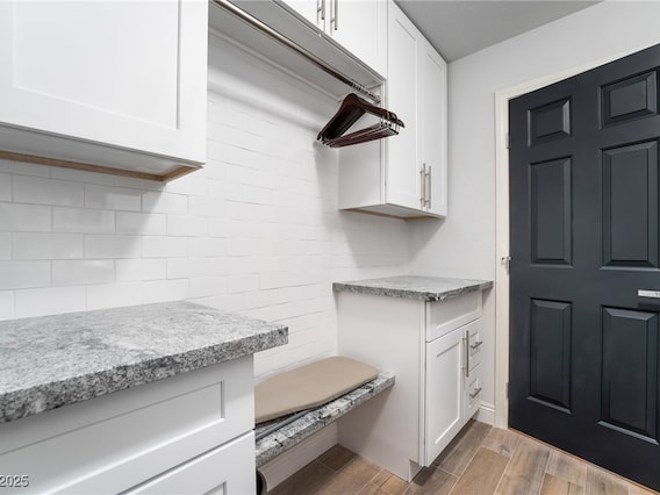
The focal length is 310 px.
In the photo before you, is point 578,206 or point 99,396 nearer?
point 99,396

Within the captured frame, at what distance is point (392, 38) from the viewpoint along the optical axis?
5.37ft

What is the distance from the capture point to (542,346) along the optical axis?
1.80 meters

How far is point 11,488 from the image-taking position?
0.52 metres

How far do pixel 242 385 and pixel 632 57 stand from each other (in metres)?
2.26

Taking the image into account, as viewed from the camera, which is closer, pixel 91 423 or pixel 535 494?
pixel 91 423

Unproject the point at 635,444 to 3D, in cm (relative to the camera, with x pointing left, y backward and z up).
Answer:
(-148, -148, -96)

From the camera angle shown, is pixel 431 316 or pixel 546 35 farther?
pixel 546 35

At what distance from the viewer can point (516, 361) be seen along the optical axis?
6.24 feet

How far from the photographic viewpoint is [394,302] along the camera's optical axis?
5.18ft

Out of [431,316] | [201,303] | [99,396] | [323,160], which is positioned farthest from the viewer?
[323,160]

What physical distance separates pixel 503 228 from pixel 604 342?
78cm

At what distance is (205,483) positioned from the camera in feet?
2.40

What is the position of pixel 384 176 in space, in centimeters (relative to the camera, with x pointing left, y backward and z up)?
(-28, -163, 38)

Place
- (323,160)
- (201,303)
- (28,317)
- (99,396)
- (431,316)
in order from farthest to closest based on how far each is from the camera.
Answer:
(323,160) → (431,316) → (201,303) → (28,317) → (99,396)

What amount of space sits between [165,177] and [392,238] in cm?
154

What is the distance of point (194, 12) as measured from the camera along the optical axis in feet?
2.99

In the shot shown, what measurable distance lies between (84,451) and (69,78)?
798mm

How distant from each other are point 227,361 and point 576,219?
6.17 feet

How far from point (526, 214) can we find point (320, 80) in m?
1.43

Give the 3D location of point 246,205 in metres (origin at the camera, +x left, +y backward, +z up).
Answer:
(0.38, -1.41, 0.19)

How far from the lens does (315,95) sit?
172 cm

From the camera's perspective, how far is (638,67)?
1482 millimetres
